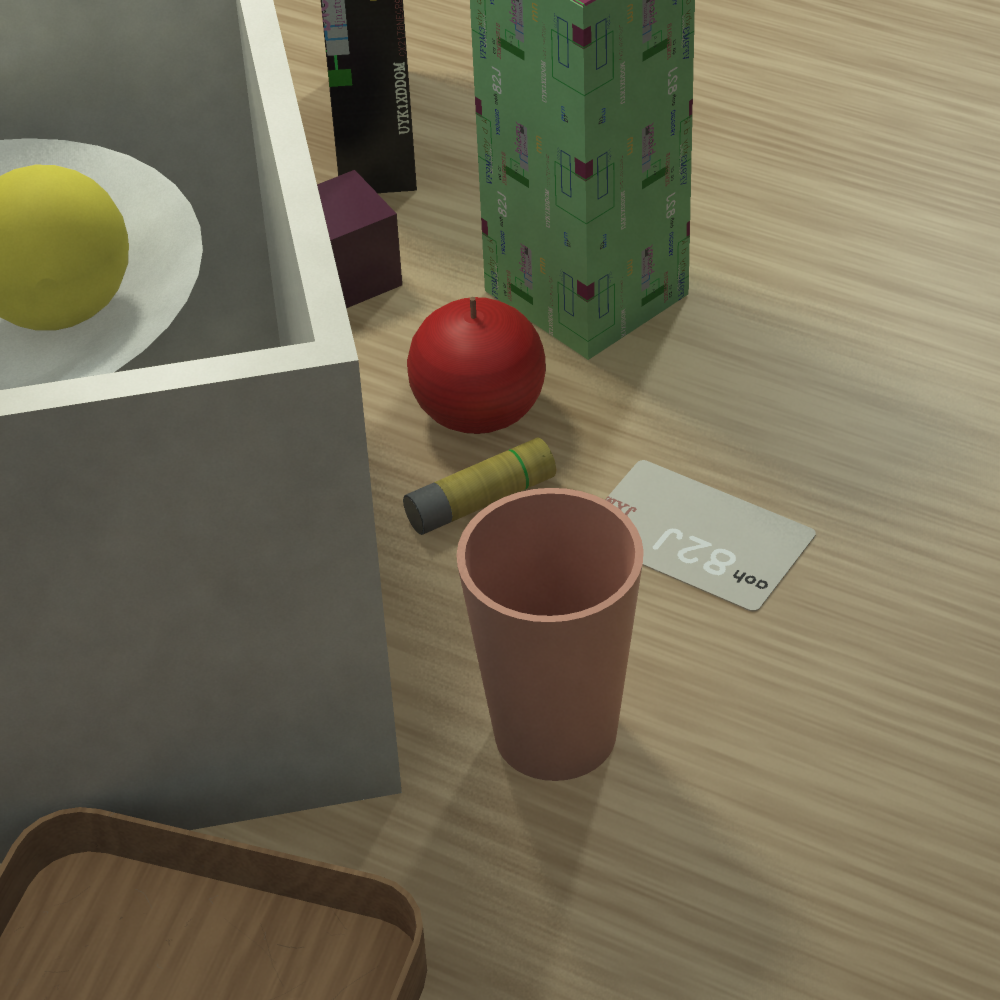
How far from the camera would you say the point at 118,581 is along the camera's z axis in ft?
2.81

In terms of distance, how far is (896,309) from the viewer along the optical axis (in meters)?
1.15

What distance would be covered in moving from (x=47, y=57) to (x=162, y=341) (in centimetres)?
15.6

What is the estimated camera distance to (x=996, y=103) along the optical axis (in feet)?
4.14

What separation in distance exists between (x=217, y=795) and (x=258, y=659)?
0.243ft

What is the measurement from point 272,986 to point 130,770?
0.10m

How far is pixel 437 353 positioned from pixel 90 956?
30.2 centimetres

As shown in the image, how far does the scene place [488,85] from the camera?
108.3cm

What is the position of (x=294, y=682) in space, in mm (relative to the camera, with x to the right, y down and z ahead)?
(-74, 66, 908)

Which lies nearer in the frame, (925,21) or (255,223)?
(255,223)

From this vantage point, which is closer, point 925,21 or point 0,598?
point 0,598

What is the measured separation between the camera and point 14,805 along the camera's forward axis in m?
0.93

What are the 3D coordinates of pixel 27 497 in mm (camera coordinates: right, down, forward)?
(-154, -1, 822)

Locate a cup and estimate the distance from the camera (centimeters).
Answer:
(556, 657), 90.3 centimeters

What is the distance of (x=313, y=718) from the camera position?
3.030ft

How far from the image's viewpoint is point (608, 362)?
3.722 ft

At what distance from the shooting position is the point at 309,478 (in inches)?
33.08

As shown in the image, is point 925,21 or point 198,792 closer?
point 198,792
